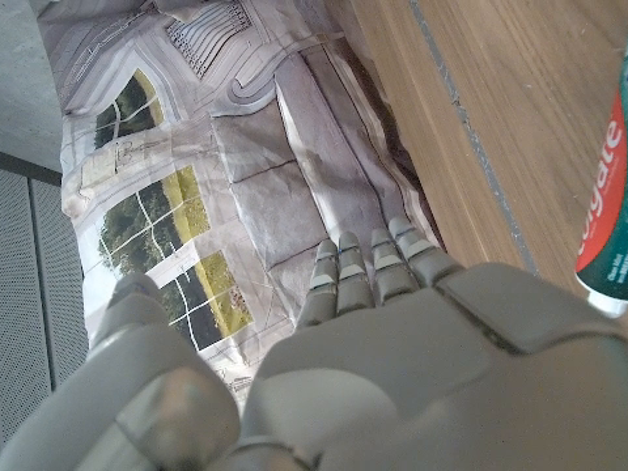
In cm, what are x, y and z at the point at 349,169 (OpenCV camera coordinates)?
(7.5, -12.4, 60.1)

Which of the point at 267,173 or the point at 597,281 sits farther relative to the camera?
the point at 267,173

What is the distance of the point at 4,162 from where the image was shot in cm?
129.8

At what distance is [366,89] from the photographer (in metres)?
0.61

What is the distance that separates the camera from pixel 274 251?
0.59m

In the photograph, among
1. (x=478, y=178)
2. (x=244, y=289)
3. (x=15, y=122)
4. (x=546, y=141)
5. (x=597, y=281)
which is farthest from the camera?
(x=15, y=122)

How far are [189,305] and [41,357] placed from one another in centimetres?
104.0

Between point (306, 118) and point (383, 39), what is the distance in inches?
7.77

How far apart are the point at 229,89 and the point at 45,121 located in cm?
102.5

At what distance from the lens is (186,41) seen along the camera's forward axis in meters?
0.70

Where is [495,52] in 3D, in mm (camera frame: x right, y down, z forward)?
(150, -139, 239)

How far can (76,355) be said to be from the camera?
127.9 cm

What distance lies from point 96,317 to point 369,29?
0.81m

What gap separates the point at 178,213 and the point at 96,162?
27.5 centimetres

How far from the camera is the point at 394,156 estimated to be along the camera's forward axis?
0.60 metres

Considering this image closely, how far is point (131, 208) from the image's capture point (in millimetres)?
625

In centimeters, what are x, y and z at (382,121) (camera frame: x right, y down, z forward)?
(14.3, -21.7, 60.3)

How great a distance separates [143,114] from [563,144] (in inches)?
33.75

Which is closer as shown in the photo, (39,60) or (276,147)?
(276,147)

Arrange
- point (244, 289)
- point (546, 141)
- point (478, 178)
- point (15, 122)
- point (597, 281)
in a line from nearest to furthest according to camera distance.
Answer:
point (597, 281)
point (546, 141)
point (478, 178)
point (244, 289)
point (15, 122)

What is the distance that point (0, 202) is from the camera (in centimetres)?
123.9

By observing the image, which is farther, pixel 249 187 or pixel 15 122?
pixel 15 122

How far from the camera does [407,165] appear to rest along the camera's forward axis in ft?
1.98
